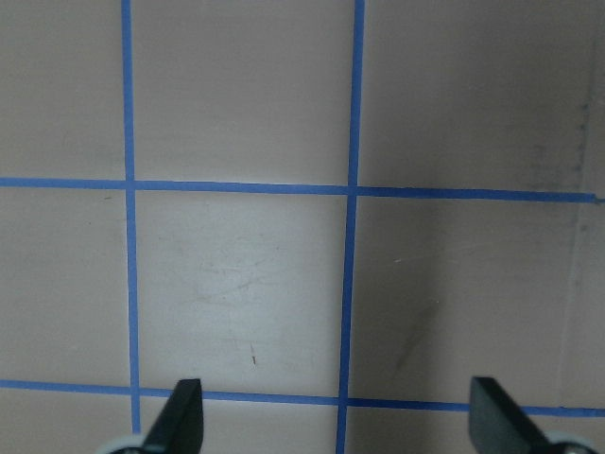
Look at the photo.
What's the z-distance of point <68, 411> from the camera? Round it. About 52 centimetres
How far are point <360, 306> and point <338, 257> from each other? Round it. About 6 centimetres
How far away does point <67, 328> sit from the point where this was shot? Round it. About 50 centimetres
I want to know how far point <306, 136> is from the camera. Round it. About 46 centimetres
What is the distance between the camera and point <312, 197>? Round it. About 47 centimetres
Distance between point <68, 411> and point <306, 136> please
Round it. About 43 centimetres
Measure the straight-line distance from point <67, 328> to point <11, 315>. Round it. About 7 centimetres
